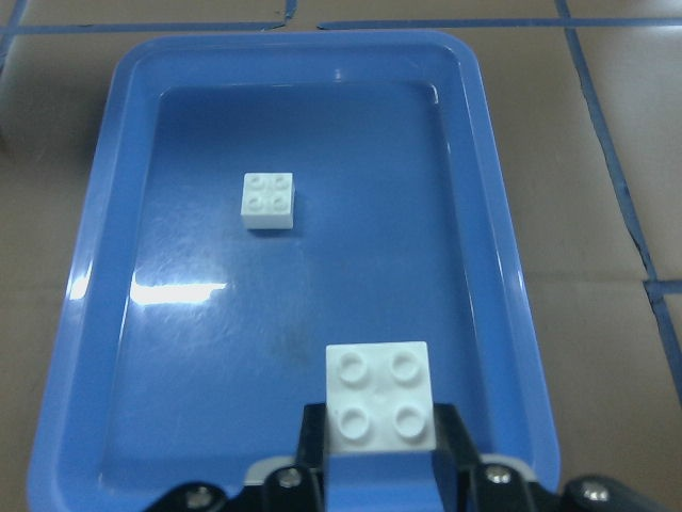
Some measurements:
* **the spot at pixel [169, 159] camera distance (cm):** 36
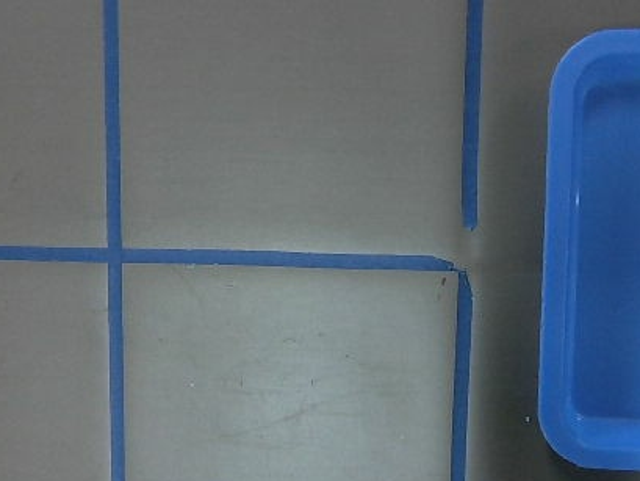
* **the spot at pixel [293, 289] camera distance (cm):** 50
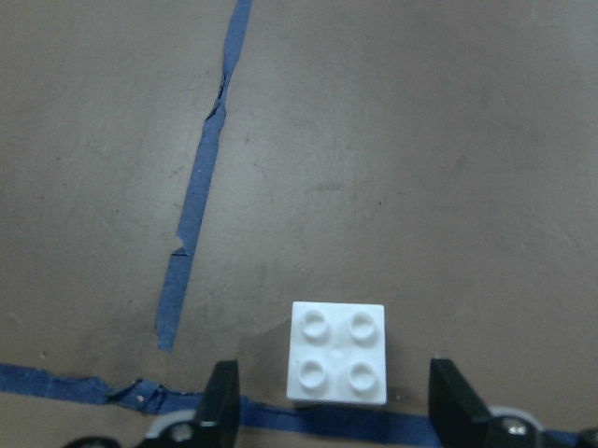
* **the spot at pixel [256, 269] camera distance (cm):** 18
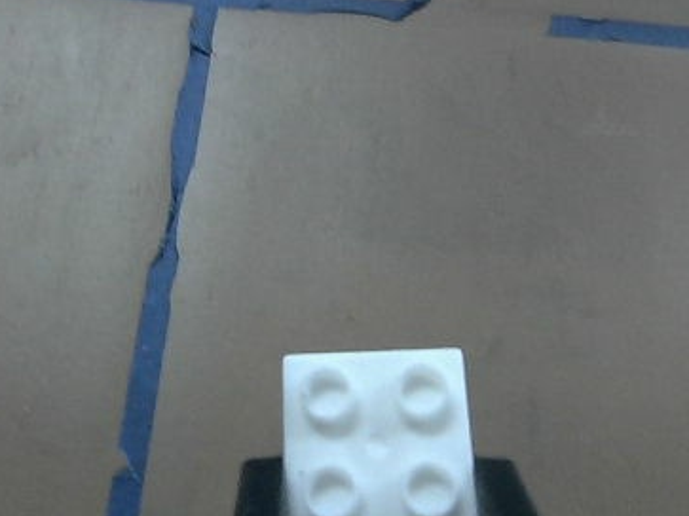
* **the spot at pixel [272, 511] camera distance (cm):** 13
